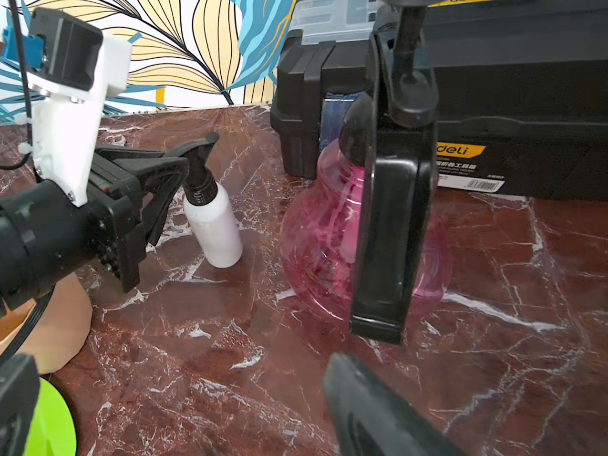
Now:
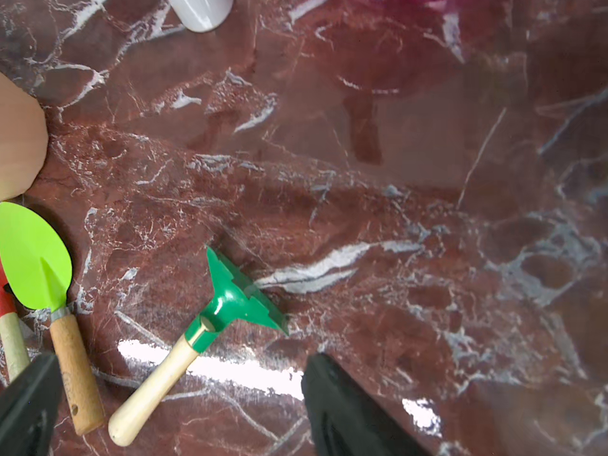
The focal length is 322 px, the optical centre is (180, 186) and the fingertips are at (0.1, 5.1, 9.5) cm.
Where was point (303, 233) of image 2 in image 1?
out of view
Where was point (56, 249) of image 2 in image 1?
[65, 436]
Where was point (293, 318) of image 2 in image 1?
out of view
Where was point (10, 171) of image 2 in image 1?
[53, 353]
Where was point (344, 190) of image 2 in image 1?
[306, 439]
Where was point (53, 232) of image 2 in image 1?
[69, 417]
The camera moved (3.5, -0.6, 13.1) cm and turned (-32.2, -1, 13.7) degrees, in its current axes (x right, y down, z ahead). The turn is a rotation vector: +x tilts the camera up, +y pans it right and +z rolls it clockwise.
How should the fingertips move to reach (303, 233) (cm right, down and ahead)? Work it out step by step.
Same point in image 1: out of view, so can't triangulate
Depth by eye: about 22.4 cm
Right of the camera: about 8.6 cm
Down from the camera: about 3.0 cm
From the fingertips = (right, down, depth) - fingertips = (8.6, 3.0, 22.4) - (0.1, 5.1, 9.5) = (8.5, -2.1, 12.9) cm
Would the fingertips close on that exact spot? no
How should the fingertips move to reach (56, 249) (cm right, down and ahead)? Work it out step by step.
Same point in image 1: (65, 436)
Lens distortion: small, but non-square pixels can throw off triangulation
Depth by eye: about 29.4 cm
Right of the camera: about -11.3 cm
Down from the camera: about 5.4 cm
From the fingertips = (right, down, depth) - fingertips = (-11.3, 5.4, 29.4) - (0.1, 5.1, 9.5) = (-11.4, 0.3, 19.9) cm
Would the fingertips close on that exact spot? no
